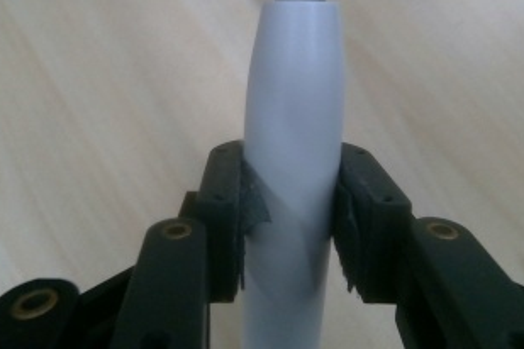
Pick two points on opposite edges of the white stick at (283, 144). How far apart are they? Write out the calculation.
Real size ≈ 2.3 cm
Endpoints: (244, 143), (339, 147)
Apparent size = √((339 − 244)² + (147 − 143)²) = 95 px
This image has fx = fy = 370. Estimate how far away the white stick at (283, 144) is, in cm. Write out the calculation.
Distance = focal length × real size / apparent size = 370 × 2.3 / 95 = 9.0 cm
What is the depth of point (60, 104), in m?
0.19
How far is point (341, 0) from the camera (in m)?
0.22
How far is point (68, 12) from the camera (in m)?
0.20
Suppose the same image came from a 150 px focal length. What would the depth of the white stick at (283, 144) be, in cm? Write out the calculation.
Distance = focal length × real size / apparent size = 150 × 2.3 / 95 = 3.6 cm
